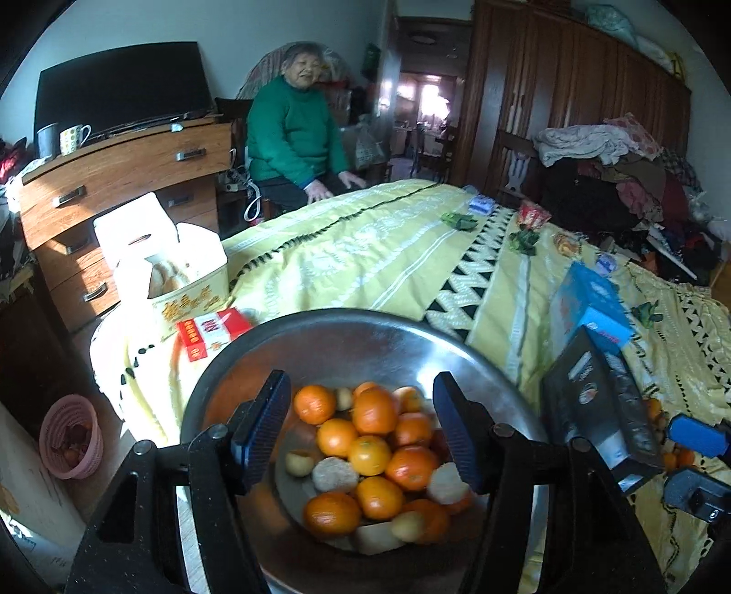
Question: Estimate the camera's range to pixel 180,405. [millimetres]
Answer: Approximately 225 millimetres.

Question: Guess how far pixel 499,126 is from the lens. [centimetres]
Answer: Approximately 156.2 centimetres.

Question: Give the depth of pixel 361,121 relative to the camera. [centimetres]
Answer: Approximately 182.9 centimetres.

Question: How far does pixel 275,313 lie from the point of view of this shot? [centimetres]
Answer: Approximately 37.2 centimetres.

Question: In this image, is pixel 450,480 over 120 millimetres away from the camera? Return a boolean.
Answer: True

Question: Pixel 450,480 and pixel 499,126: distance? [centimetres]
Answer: Approximately 218.4 centimetres.

